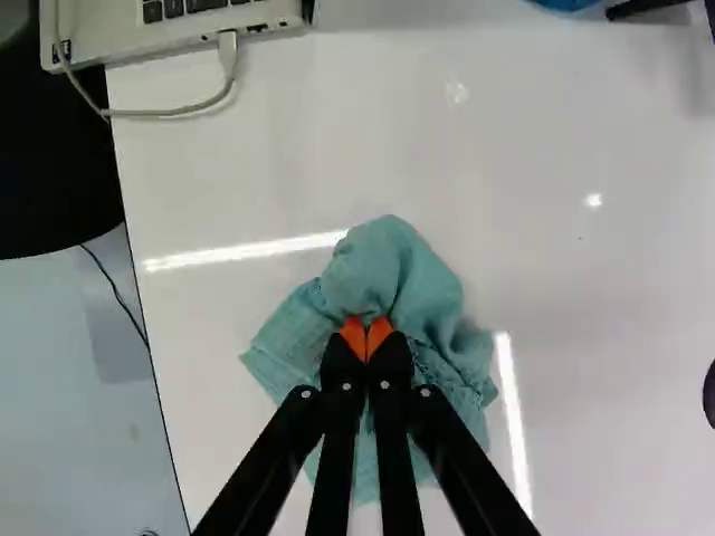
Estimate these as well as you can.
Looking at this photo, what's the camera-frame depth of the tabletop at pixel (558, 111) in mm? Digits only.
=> 214
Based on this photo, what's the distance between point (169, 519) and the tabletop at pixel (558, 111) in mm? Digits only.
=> 1649
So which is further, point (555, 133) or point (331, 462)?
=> point (555, 133)
